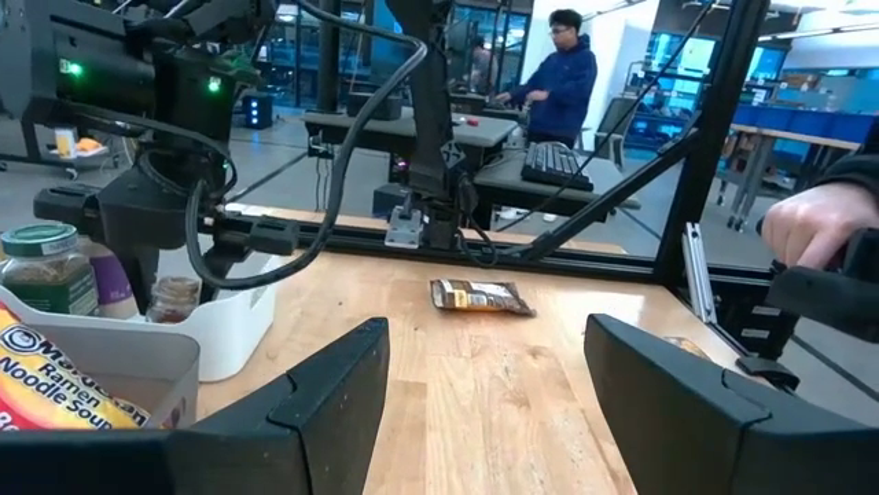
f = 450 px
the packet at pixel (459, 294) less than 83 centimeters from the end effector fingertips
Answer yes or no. yes
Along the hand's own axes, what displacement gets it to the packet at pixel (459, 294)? right 0.8 centimeters / down 17.2 centimeters / forward 38.2 centimeters
